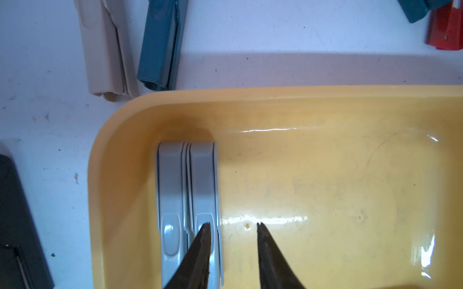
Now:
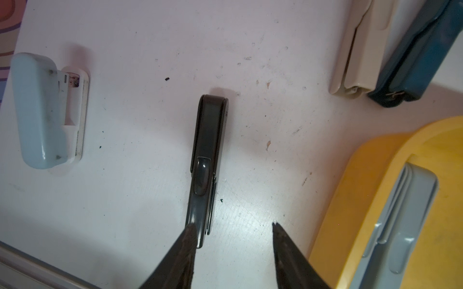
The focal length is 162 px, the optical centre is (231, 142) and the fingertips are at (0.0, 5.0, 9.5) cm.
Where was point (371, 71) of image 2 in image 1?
[98, 73]
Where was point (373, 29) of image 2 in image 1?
[83, 28]
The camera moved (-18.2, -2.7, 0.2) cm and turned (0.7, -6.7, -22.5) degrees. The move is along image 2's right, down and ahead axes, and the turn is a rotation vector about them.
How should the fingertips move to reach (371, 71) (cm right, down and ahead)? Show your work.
Match in image 1: (98, 73)
Lens distortion: small
Without the rotation = (98, 73) rotated by (-0.7, 6.7, 22.5) degrees = (159, 42)
Shift in x = 159 - 371 = -212 px
Pixels from centre = 159 - 231 = -72 px
Depth = (focal length * move right - pixels from centre * move ahead) / shift = (162 * (-18.2) - (-72) * 0.2) / (-212) = (-2948.4 - (-14.4)) / (-212) = -2934 / (-212) = 13.8 cm
Right of the camera: about 11.9 cm
Down from the camera: about -5.7 cm
Offset = (right, down, depth) - fingertips = (11.9, -5.7, 13.8) - (0.0, 5.0, 9.5) = (11.9, -10.7, 4.3) cm
If I closed now, would that point be between the fingertips? no
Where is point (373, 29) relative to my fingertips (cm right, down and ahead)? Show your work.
Match in image 1: (83, 28)
Lens distortion: small
Without the rotation = (83, 28) rotated by (-0.7, 6.7, 22.5) degrees = (163, -1)
Shift in x = 163 - 373 = -210 px
Pixels from centre = 163 - 231 = -68 px
Depth = (focal length * move right - pixels from centre * move ahead) / shift = (162 * (-18.2) - (-68) * 0.2) / (-210) = (-2948.4 - (-13.6)) / (-210) = -2934.8 / (-210) = 14.0 cm
Right of the camera: about 12.4 cm
Down from the camera: about -9.2 cm
Offset = (right, down, depth) - fingertips = (12.4, -9.2, 14.0) - (0.0, 5.0, 9.5) = (12.4, -14.2, 4.5) cm
If I closed now, would that point be between the fingertips? no
